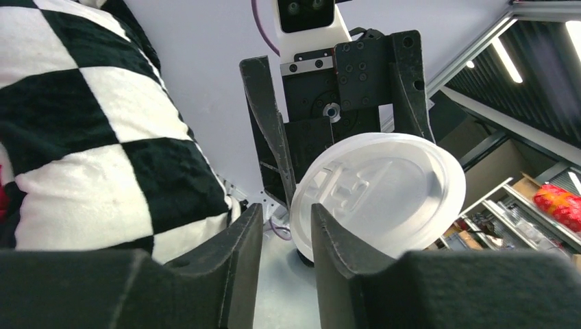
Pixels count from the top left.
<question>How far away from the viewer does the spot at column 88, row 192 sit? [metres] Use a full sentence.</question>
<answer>Measured from the camera, the spot at column 88, row 192 is 0.381 m away.</answer>
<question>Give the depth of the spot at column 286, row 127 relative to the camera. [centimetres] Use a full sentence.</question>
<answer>The spot at column 286, row 127 appears at a camera distance of 23.3 cm.</answer>
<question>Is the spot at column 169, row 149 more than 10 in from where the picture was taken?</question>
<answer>yep</answer>
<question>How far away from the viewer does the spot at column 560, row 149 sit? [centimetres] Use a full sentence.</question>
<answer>Measured from the camera, the spot at column 560, row 149 is 309.3 cm away.</answer>
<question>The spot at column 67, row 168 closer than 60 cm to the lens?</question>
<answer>yep</answer>
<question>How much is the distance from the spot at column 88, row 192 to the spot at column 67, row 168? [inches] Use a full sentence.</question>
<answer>The spot at column 88, row 192 and the spot at column 67, row 168 sit about 1.9 in from each other.</answer>
